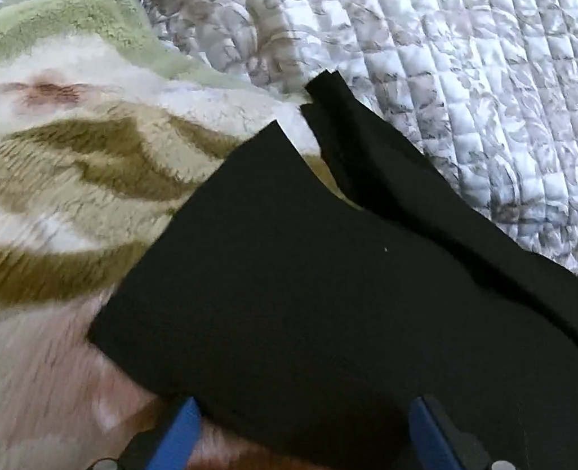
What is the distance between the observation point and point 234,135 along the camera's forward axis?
0.580ft

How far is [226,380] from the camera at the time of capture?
0.107 m

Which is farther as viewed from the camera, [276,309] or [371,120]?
[371,120]

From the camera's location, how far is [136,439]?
0.238 ft

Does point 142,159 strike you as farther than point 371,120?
No

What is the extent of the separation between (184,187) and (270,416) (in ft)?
0.329

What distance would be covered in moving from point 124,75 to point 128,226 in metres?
0.156

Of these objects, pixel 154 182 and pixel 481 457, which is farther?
pixel 154 182

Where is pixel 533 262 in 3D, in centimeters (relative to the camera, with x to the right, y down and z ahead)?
(21.3, 1.4, 24.8)

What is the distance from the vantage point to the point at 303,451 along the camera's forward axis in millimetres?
100

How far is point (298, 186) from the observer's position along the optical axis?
187 millimetres

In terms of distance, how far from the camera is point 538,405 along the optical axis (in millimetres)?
149

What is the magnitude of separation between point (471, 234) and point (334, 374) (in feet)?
0.565

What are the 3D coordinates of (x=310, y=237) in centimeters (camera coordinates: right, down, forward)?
(1.0, 0.1, 16.7)

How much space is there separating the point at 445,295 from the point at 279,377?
0.122 m

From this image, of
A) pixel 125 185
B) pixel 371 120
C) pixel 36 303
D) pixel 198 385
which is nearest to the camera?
pixel 36 303

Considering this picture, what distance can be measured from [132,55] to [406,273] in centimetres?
26.4

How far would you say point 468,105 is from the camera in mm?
306

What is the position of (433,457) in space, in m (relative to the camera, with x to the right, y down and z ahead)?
(0.041, 0.060, 0.075)

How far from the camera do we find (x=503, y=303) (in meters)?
0.216

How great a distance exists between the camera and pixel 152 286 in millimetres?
115

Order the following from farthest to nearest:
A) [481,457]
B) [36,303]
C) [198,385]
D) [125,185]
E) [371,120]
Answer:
[371,120] > [125,185] > [198,385] > [36,303] > [481,457]

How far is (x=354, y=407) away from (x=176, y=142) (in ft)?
0.443
